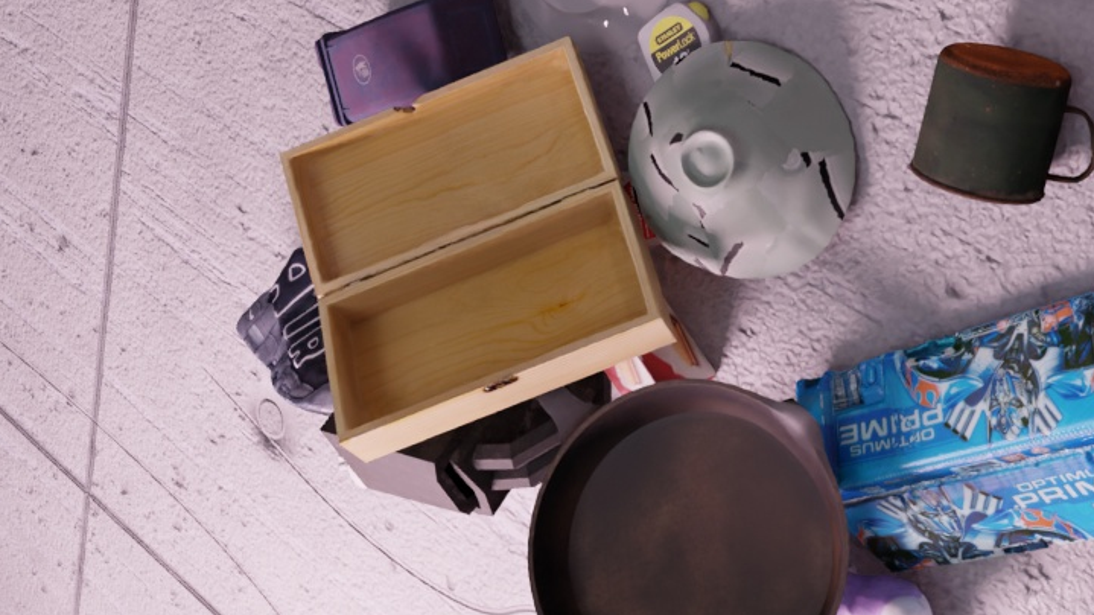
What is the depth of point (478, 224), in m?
0.998
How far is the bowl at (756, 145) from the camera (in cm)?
97.3
